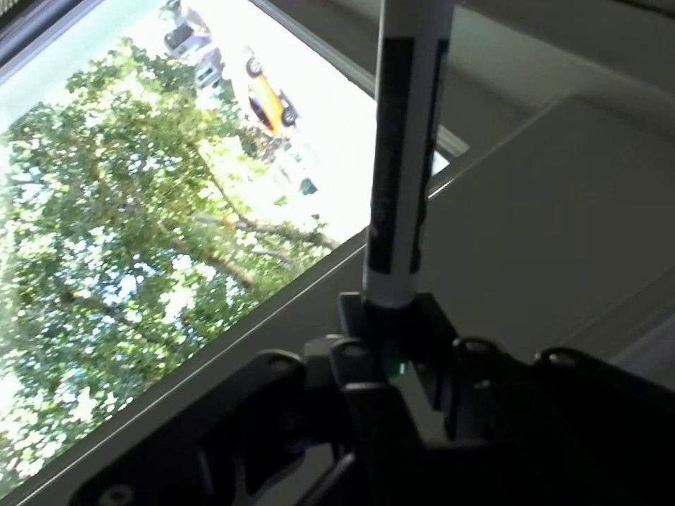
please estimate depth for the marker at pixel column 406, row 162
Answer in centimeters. Along the camera's viewing axis, the marker at pixel column 406, row 162 is 13 cm out.
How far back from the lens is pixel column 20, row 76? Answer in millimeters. The camera is separated from pixel column 20, row 76 by 1129 mm.
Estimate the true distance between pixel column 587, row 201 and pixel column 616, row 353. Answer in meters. The Euclidean distance from pixel column 587, row 201 to pixel column 616, row 353 measures 0.09 m.
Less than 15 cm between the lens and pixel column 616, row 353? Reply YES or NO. NO
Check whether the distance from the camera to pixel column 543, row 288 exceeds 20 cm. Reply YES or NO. YES
